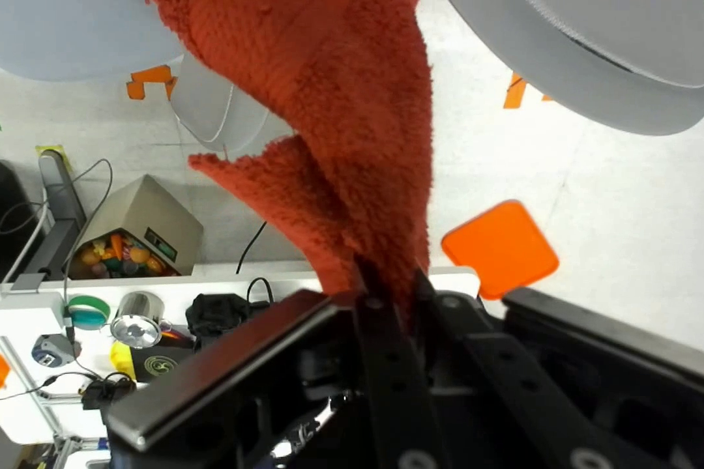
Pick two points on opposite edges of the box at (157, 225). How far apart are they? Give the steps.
Actual size: about 34.6 cm
Edge pixels: (86, 228), (201, 224)
Apparent size = sqrt((201 - 86)^2 + (228 - 224)^2) = 115 px
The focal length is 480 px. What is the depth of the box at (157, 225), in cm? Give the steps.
Distance = focal length * actual size / apparent size = 480 * 34.6 / 115 = 144.4 cm
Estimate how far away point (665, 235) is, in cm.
155.9
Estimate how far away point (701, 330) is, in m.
1.820
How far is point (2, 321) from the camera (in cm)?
96.2
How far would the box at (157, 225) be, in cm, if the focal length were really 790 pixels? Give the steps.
Distance = focal length * actual size / apparent size = 790 * 34.6 / 115 = 237.7 cm
